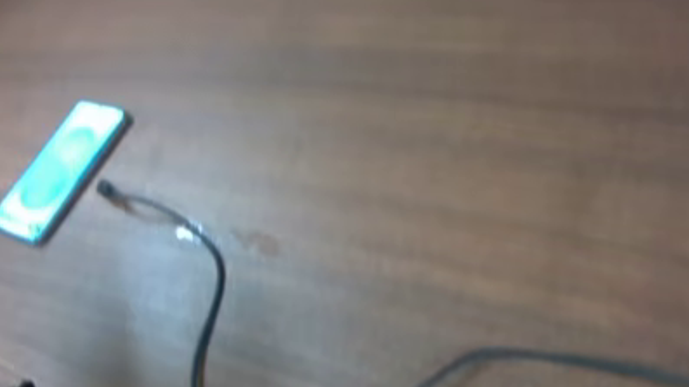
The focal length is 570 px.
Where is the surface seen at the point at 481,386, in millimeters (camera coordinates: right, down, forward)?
(77, 109, 319)

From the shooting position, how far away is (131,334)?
391mm

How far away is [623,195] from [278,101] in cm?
27.3

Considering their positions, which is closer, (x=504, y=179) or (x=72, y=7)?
(x=504, y=179)

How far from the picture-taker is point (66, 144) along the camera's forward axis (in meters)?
0.513

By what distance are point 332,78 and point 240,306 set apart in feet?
0.686

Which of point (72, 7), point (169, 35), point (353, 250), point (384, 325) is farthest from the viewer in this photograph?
point (72, 7)

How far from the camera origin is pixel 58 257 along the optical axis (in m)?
0.448

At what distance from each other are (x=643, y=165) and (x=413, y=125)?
15.5 centimetres

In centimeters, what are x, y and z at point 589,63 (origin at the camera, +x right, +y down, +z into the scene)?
(17.9, -9.5, 42.5)

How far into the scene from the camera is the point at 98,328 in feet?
1.312

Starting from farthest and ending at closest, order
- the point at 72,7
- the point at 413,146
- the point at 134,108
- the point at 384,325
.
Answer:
the point at 72,7 → the point at 134,108 → the point at 413,146 → the point at 384,325

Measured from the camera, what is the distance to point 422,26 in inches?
19.21

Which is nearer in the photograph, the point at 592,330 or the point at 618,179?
the point at 592,330

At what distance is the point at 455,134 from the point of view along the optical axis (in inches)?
16.46

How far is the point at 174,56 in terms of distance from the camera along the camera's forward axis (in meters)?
0.554

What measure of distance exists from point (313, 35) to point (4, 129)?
334 millimetres

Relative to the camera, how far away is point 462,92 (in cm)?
43.9

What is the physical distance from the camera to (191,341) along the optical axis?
1.235 feet

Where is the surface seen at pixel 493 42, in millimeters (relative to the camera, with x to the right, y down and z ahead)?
(118, -120, 459)

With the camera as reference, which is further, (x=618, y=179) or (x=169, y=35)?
(x=169, y=35)

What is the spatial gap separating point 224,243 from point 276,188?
0.058 meters

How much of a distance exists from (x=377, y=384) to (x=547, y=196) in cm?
16.3
